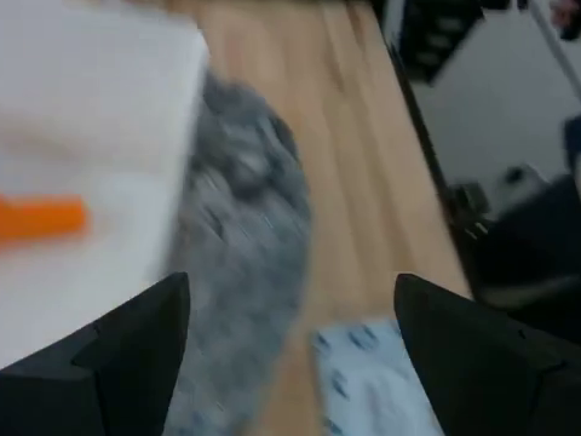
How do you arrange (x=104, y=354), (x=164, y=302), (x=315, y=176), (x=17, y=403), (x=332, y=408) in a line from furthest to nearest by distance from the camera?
(x=315, y=176) > (x=332, y=408) > (x=164, y=302) > (x=104, y=354) > (x=17, y=403)

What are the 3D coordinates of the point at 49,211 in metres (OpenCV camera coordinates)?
(-0.273, -0.008, 0.419)

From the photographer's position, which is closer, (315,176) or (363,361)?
(363,361)

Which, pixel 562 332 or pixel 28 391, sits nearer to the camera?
pixel 28 391

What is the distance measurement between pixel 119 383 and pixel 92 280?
1.354 ft

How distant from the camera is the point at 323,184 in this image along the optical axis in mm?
581

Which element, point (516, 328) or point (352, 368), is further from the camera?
point (352, 368)

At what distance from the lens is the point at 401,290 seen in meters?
0.105

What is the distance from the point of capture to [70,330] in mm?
394

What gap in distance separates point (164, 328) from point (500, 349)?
0.064m

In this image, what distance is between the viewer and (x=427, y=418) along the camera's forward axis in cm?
40.2

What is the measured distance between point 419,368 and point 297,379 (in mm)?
367

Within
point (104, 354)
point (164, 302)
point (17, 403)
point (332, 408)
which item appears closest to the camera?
point (17, 403)

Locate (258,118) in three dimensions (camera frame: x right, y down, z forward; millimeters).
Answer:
(-49, -148, 582)

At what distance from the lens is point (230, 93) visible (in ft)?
1.982

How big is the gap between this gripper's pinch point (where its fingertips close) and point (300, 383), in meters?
0.360

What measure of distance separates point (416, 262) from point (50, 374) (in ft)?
1.761

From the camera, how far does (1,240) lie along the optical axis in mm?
417

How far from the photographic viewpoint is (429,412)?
0.406 metres

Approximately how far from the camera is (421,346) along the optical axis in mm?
94

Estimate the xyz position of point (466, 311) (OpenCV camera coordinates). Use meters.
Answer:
(0.036, 0.019, 0.083)

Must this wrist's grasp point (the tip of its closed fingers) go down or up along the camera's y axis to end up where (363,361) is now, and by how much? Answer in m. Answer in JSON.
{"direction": "down", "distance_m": 0.132}

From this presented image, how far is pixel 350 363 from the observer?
0.418 metres

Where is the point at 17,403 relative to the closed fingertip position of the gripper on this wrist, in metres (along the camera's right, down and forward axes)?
(-0.030, 0.000, -0.071)

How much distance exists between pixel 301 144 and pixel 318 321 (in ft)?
0.911

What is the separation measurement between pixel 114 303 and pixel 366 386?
0.928 feet

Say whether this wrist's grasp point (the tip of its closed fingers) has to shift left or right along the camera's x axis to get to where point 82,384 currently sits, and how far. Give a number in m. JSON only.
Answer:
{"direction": "left", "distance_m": 0.030}
